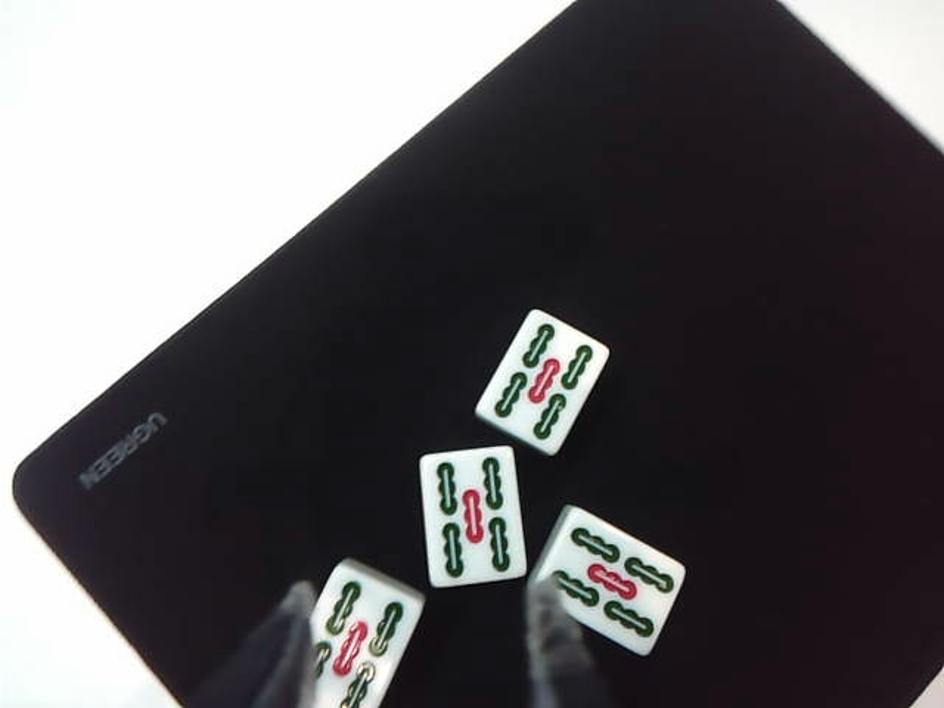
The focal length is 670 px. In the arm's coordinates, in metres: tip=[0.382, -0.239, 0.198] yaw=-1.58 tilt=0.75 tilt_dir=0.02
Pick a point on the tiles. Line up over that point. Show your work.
Tiles: at (474, 516)
Going straight down, the gripper lands at: (463, 566)
Gap right in the image ≈ 0.003 m
Gap up in the image ≈ 0.016 m
Image right, in the arm's axes = (cos(yaw), sin(yaw)) = (cos(-1.58), sin(-1.58)) = (-0.009, -1.000)
Image up, in the arm's axes = (-sin(yaw), cos(yaw)) = (1.000, -0.009)
Move = gap right × image right + gap up × image up = 0.003 × (-0.009, -1.000) + 0.016 × (1.000, -0.009) = (0.016, -0.003) m
New position = tip + move = (0.382, -0.239) + (0.016, -0.003) = (0.398, -0.242) m
Length of the move = √(0.016² + (-0.003)²) = 0.016 m
Lined up already (within 0.02 m)? 0.016 < 0.02, so yes
